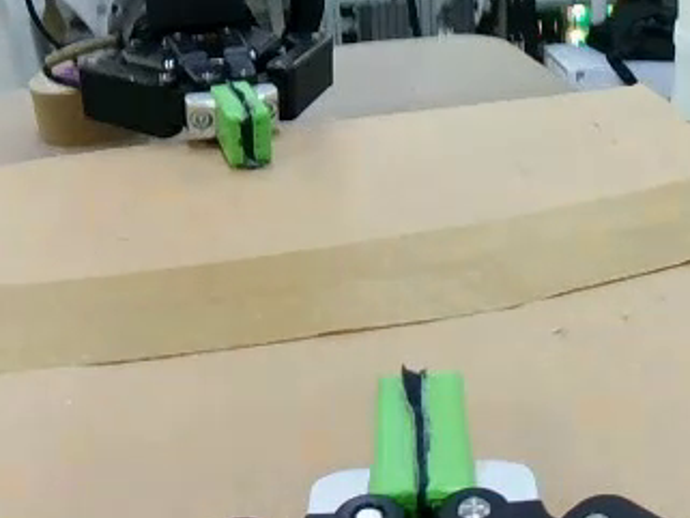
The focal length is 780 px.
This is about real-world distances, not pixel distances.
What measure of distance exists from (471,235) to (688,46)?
57.8 centimetres

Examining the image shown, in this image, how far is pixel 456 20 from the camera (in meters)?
2.600

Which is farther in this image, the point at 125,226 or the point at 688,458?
the point at 125,226

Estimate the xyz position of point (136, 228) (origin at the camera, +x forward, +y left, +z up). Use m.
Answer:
(0.265, 0.073, 0.010)

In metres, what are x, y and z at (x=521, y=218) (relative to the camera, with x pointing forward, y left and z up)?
(0.256, -0.059, 0.013)

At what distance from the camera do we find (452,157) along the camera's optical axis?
0.983 feet

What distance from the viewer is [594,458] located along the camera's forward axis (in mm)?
161

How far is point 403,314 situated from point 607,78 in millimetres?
2012

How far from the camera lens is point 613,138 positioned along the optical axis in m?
0.304

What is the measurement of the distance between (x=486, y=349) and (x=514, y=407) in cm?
2.4

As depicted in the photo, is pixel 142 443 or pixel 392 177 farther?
pixel 392 177

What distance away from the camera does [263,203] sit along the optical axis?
0.278m

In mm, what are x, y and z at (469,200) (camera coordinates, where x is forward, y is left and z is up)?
(269, -44, 20)

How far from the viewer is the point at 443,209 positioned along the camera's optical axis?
0.264 meters

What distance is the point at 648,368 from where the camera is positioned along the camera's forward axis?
0.609 feet

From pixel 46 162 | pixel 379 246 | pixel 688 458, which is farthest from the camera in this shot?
pixel 46 162

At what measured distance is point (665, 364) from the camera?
0.610 feet

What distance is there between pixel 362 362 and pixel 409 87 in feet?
1.743

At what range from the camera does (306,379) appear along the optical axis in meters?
0.193

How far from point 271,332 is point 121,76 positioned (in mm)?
187

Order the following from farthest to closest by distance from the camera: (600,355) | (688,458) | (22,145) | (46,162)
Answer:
(22,145)
(46,162)
(600,355)
(688,458)

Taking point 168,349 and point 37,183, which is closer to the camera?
point 168,349

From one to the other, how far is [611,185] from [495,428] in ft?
0.438
